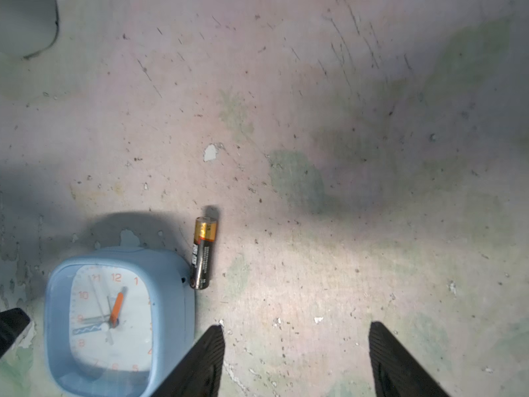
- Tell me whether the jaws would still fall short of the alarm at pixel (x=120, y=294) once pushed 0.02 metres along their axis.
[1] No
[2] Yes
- 2
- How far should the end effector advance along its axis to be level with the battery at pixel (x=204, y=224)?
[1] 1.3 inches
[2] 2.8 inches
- 2
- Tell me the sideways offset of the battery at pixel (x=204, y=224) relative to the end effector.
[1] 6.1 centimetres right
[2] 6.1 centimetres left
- 2
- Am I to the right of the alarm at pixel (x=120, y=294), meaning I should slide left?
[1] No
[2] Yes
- 2
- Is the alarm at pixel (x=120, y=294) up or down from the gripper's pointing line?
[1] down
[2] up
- 1
